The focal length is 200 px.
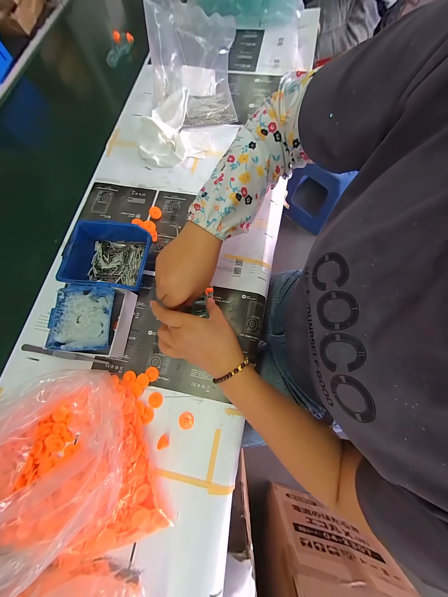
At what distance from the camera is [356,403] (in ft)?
0.561

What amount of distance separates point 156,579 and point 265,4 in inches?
46.33

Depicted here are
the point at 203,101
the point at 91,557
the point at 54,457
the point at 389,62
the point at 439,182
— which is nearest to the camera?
the point at 439,182

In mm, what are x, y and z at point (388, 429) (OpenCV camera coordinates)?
(125, 99, 152)

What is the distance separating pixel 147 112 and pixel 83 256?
1.428ft

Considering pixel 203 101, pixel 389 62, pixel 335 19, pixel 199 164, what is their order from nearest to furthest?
pixel 389 62 < pixel 199 164 < pixel 203 101 < pixel 335 19

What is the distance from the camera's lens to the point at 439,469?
0.128m

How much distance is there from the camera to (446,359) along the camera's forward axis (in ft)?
0.405

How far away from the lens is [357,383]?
6.66 inches

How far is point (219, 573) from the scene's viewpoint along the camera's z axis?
10.44 inches

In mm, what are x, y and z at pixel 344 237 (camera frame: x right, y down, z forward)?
(116, -59, 194)

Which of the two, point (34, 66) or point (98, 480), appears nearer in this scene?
point (98, 480)

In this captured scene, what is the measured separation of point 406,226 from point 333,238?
0.063 m

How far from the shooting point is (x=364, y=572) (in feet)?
1.757

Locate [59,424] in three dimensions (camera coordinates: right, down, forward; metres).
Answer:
(-0.245, 0.188, 0.300)

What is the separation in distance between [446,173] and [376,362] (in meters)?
0.139

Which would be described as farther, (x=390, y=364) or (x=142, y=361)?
(x=142, y=361)

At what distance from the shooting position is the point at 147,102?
51.0cm

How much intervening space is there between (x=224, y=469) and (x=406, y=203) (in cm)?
36.2

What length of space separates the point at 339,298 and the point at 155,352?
27.9 cm

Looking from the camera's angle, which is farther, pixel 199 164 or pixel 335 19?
pixel 335 19

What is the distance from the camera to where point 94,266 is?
1.209 feet

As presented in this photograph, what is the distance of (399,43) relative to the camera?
0.155 metres
